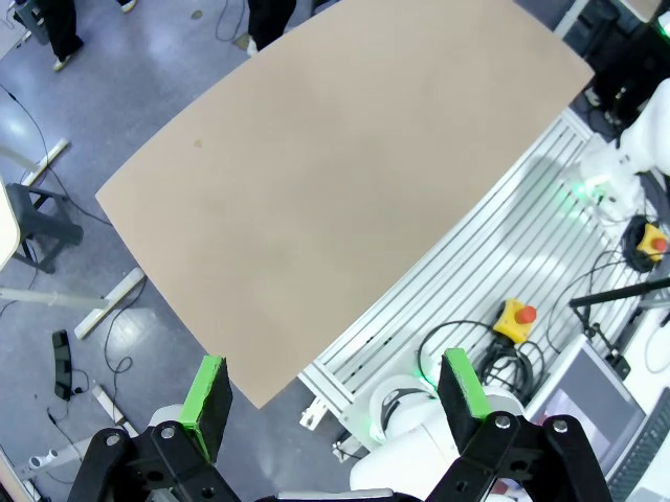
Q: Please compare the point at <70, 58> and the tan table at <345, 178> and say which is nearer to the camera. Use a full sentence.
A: Of the point at <70, 58> and the tan table at <345, 178>, the lower depth value goes to the tan table at <345, 178>.
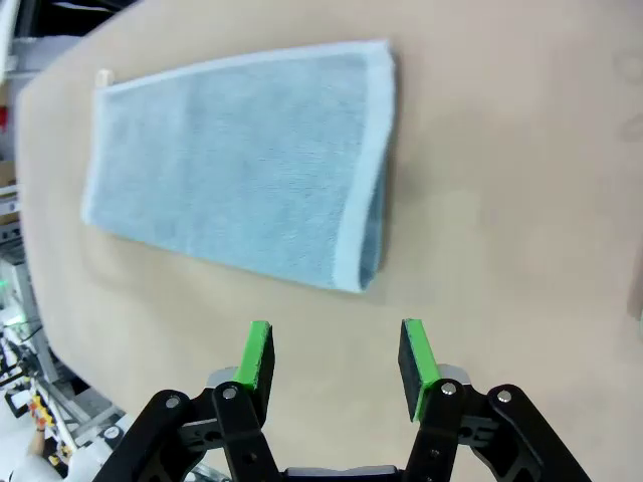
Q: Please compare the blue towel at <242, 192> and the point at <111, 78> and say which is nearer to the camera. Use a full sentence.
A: Of the blue towel at <242, 192> and the point at <111, 78>, the lower depth value goes to the blue towel at <242, 192>.
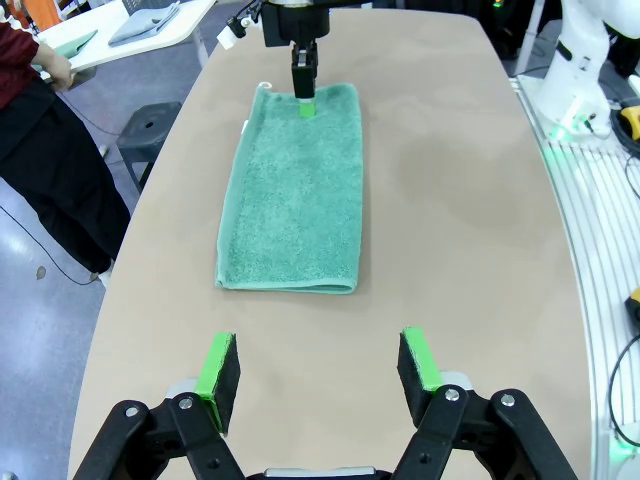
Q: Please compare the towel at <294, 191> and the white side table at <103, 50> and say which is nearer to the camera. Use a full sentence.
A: Of the towel at <294, 191> and the white side table at <103, 50>, the lower depth value goes to the towel.
